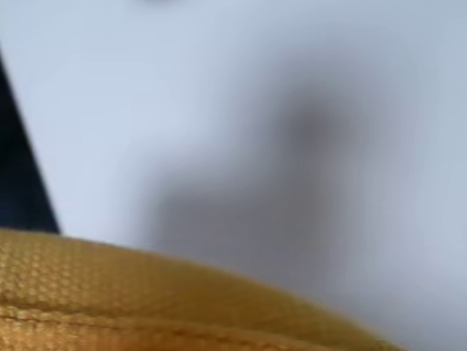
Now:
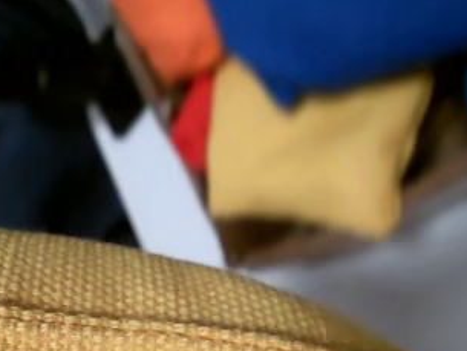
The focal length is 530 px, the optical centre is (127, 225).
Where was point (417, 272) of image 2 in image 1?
[283, 11]
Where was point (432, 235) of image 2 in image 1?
out of view
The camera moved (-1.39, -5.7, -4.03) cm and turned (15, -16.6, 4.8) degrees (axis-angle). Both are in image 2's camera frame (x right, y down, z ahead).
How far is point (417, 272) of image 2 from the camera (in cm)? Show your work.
In image 1: (283, 11)
Lens distortion: small
Without the rotation = (283, 11) rotated by (-15, 16.6, -4.8) degrees = (436, 124)
Disparity in y = 124 - 272 = -148 px
Pixels from centre = 124 - 225 = -101 px
Depth = (focal length * move down - pixels from centre * move ahead) / disparity = (530 * (-5.7) - (-101) * (-4.03)) / (-148) = (-3021 - 407.03) / (-148) = -3428.03 / (-148) = 23.2 cm
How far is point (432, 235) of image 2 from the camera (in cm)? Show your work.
In image 1: out of view, so can't triangulate
Estimated depth: about 22.7 cm
